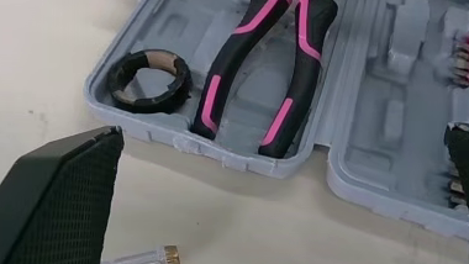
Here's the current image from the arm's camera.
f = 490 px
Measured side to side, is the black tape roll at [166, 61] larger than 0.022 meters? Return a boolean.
True
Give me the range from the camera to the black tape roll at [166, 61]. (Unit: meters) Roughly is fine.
Roughly 0.27 meters from the viewpoint.
